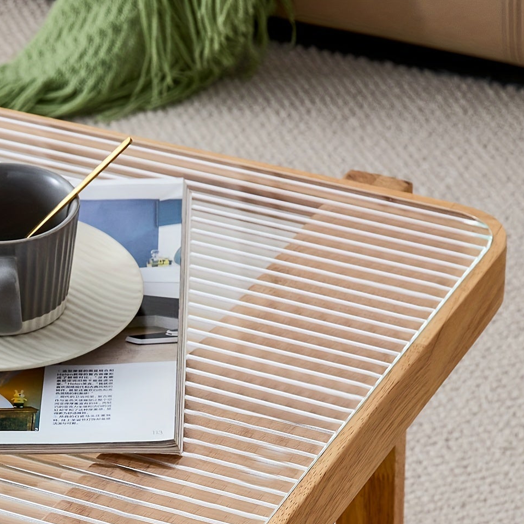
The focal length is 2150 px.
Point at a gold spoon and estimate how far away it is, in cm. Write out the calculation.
Position in the image: (82, 184)
Endpoints: (26, 237), (130, 139)
Size in the image = sqrt((130 - 26)^2 + (237 - 139)^2) = 143 px
Real size: about 7.5 cm
Distance from the camera = focal length * real size / size in the image = 2150 * 7.5 / 143 = 112.8 cm
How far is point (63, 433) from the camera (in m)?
1.09
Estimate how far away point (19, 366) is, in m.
1.12
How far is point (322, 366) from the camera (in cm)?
113.1
